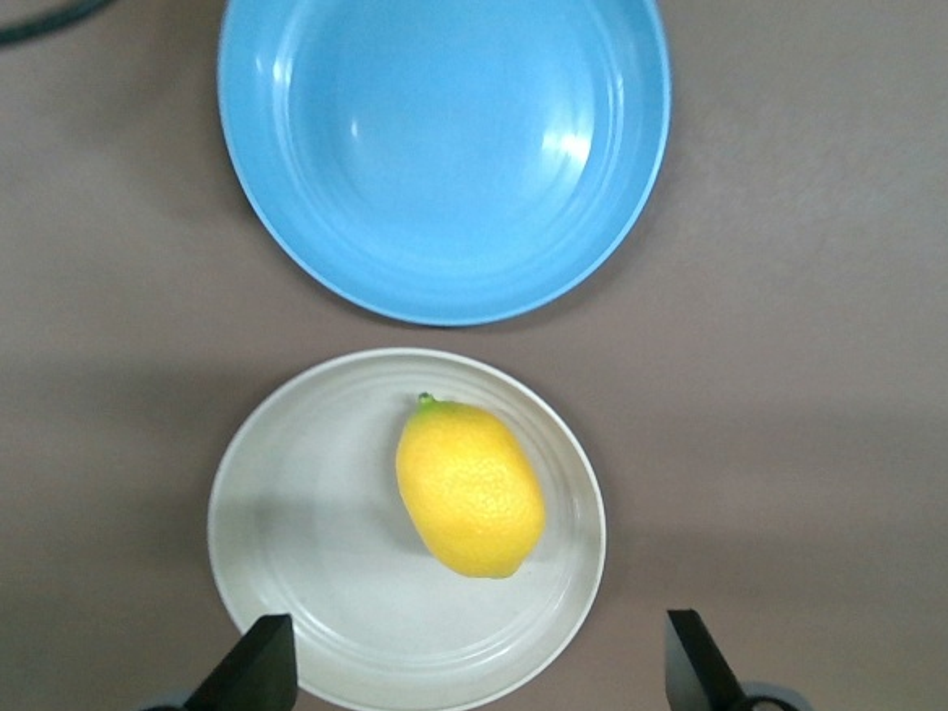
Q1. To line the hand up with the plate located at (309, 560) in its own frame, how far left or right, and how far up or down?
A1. 10.1 centimetres to the left, 4.9 centimetres down

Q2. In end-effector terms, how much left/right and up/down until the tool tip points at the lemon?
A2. 1.1 centimetres to the left, 0.6 centimetres up

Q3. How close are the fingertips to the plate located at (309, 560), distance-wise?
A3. 19.9 centimetres

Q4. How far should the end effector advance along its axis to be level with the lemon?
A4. 10.8 centimetres

